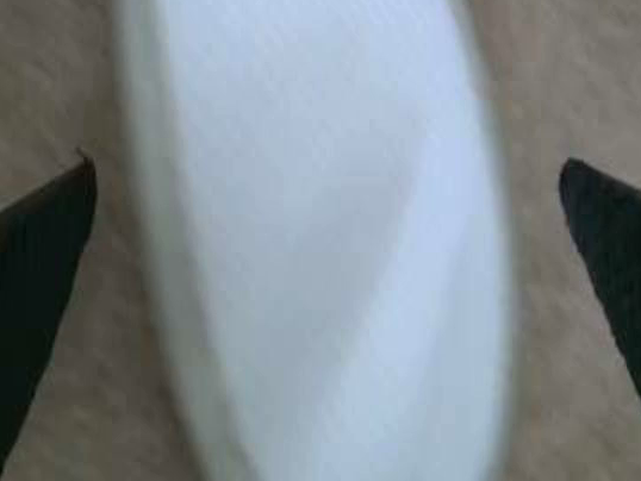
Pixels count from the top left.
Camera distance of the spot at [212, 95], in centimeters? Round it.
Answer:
17 cm
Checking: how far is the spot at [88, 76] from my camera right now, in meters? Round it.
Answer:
0.20 m
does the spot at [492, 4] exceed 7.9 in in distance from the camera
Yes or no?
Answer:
yes
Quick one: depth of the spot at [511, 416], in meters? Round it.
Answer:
0.29 m
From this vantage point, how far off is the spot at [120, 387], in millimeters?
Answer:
199 mm
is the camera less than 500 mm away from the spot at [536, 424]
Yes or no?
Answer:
yes
